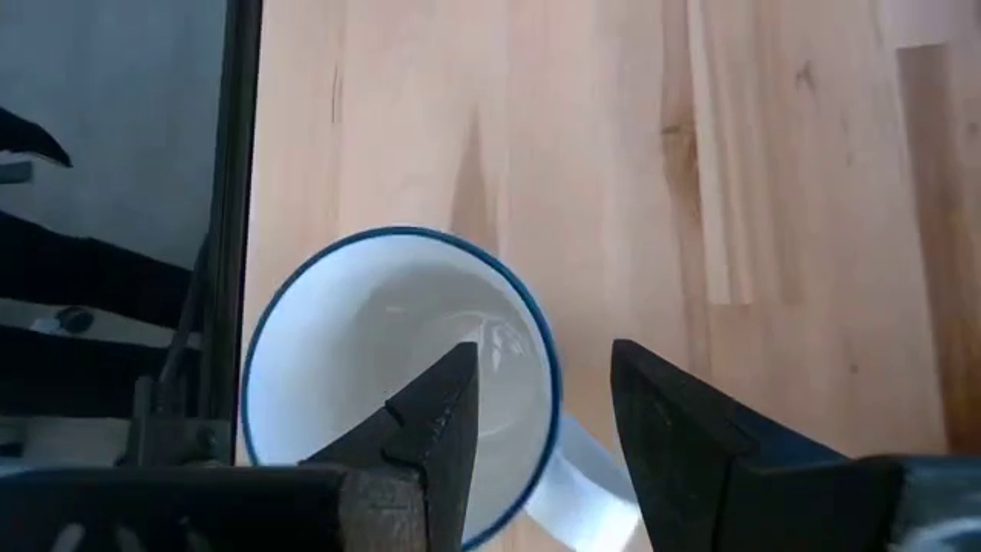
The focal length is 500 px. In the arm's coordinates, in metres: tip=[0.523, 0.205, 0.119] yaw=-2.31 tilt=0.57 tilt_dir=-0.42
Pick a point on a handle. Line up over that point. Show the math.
Handle: pixel (590, 462)
Going straight down, the gripper lands at: (553, 361)
Gap right in the picture: about 0.008 m
Gap up in the picture: about -0.025 m
Picture right, in the arm's axes = (cos(yaw), sin(yaw)) = (cos(-2.31), sin(-2.31)) = (-0.674, -0.739)
Picture up, in the arm's axes = (-sin(yaw), cos(yaw)) = (0.739, -0.674)
Move = gap right * picture right + gap up * picture up = 0.008 * (-0.674, -0.739) + (-0.025) * (0.739, -0.674) = (-0.024, 0.011) m
Target = tip + move = (0.523, 0.205) + (-0.024, 0.011) = (0.499, 0.216) m
Length of the move = sqrt((-0.024)^2 + 0.011^2) = 0.026 m
Already lined up (within 0.02 m)? 0.026 >= 0.02, so no
